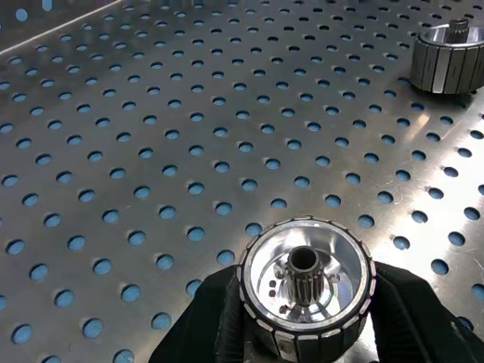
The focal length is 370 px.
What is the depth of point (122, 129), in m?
0.18
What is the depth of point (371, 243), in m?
0.14
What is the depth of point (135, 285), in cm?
13.2
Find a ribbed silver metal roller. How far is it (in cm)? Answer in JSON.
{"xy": [453, 53], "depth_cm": 17.9}
